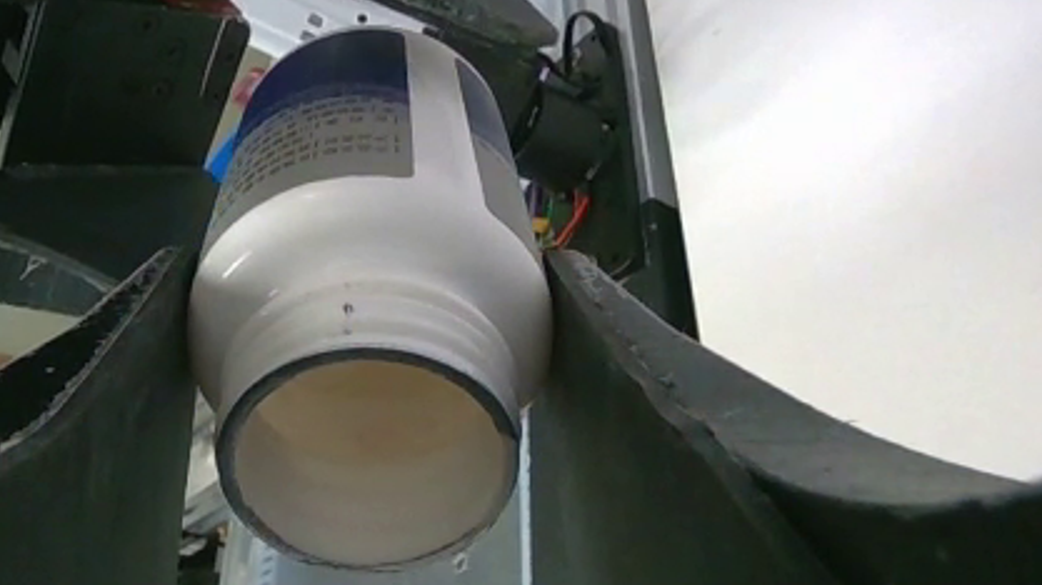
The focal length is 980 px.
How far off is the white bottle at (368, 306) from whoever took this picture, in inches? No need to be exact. 4 in.
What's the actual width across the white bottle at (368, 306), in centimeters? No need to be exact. 4 cm.
